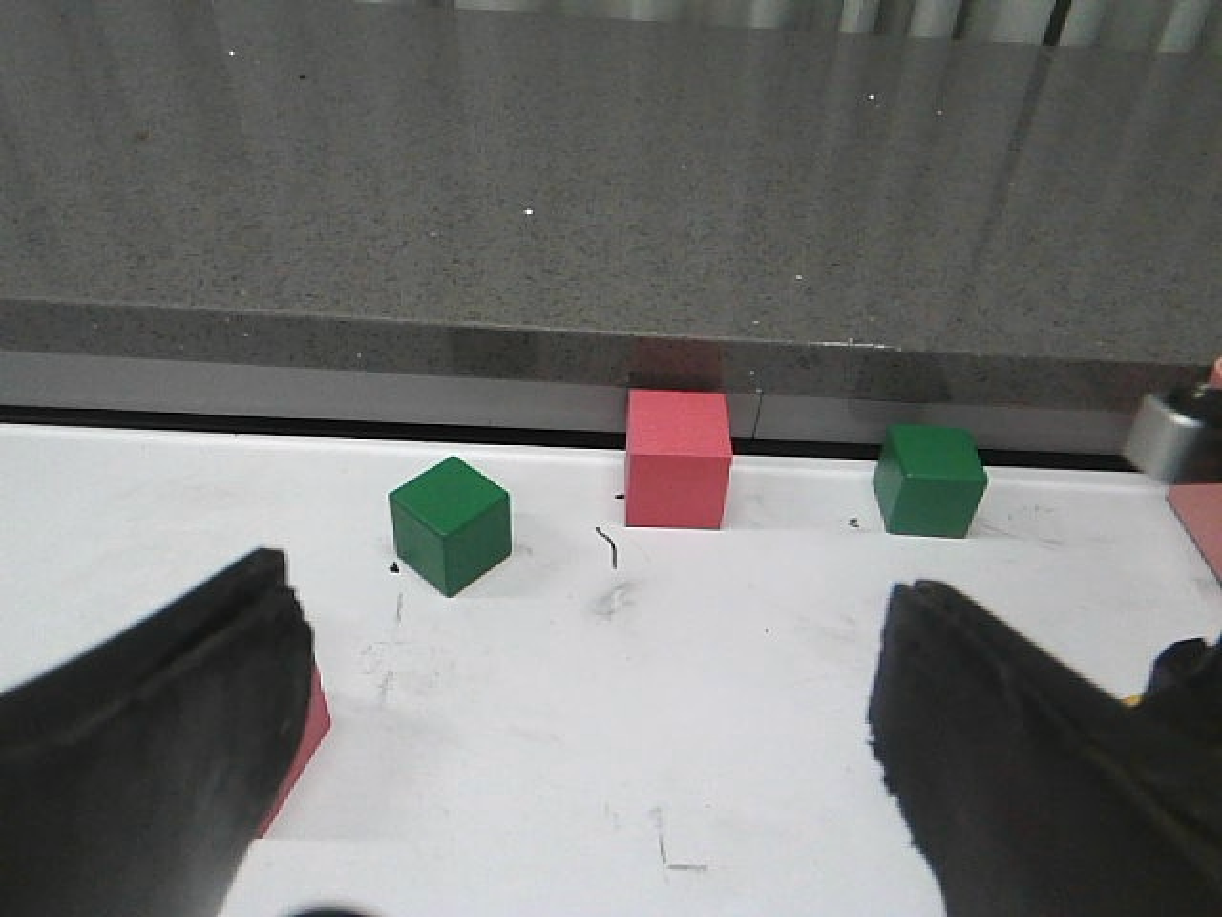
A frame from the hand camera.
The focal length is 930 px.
Looking at the picture, what's the actual width of the green cube at (447,514)? Report lengths in millimeters.
72 mm
Not the pixel distance, the real one: how far is the pink cube at (676,469) from the green cube at (447,514)? Report lengths in millimeters.
132 mm
How far should the jaws open to grab the pink cube at (676,469)? Report lengths in millimeters.
59 mm
How far from the camera would you say the green cube at (447,514) is? Report lengths in millimeters.
504 mm
How far does the camera sit from the pink cube at (676,469)? Report lengths in millimeters.
538 mm
